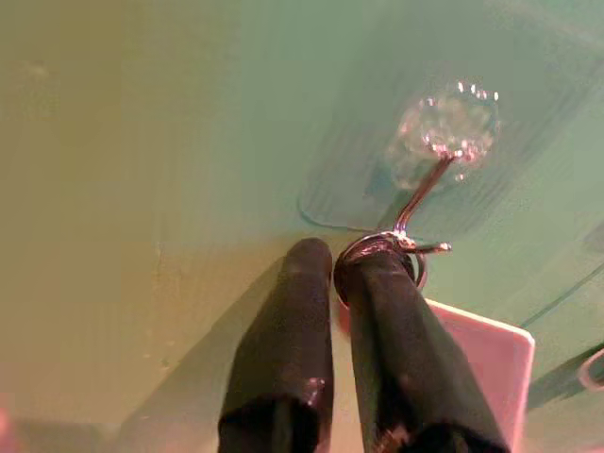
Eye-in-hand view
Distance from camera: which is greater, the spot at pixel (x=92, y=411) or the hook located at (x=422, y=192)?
the spot at pixel (x=92, y=411)
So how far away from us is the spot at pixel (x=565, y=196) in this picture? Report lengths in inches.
4.3 in
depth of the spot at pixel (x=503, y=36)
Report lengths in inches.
3.0 in
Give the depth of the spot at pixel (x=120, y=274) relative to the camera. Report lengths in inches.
3.9 in
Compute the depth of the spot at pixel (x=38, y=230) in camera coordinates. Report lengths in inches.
3.4 in
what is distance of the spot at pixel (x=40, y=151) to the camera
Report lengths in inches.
3.0 in
